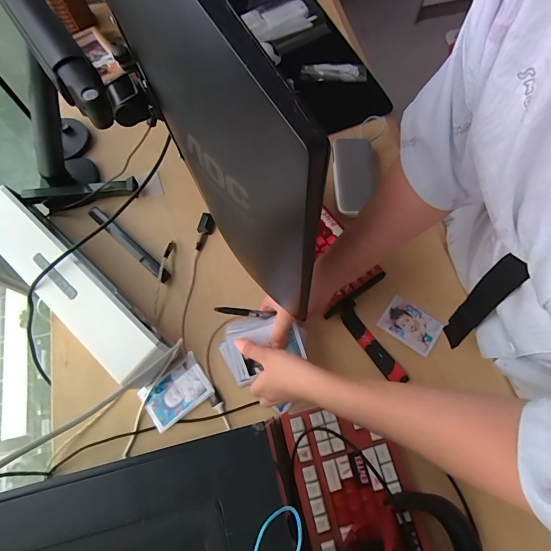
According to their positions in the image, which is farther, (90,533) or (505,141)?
(505,141)

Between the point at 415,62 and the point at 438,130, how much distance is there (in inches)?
69.30

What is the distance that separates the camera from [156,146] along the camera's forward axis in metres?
0.664

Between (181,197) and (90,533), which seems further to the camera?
(181,197)

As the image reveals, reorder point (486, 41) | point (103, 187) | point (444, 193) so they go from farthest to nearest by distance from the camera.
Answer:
1. point (103, 187)
2. point (444, 193)
3. point (486, 41)

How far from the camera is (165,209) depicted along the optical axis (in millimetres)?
662

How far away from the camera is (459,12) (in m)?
1.703

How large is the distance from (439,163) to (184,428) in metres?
0.473

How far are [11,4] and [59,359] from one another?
46.4 cm

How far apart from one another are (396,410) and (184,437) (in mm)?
317

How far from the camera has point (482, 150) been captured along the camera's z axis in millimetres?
264

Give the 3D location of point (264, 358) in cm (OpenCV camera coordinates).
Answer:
(-1.4, 10.5, 45.0)

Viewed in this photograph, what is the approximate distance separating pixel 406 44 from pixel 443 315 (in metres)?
1.712

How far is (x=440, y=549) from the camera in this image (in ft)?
1.470

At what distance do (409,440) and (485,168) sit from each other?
0.790ft

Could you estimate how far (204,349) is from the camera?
0.552 m

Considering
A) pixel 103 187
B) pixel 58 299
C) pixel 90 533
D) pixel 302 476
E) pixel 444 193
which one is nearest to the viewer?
pixel 90 533

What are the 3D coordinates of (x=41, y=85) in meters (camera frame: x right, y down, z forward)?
(-0.371, -0.302, 0.564)

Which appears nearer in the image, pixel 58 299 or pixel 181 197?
pixel 58 299

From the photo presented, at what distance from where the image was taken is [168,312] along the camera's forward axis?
1.884 ft

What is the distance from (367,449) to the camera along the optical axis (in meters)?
0.489

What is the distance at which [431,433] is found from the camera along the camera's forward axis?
315 millimetres

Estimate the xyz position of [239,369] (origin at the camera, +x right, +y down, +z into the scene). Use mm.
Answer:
(-51, 132, 500)
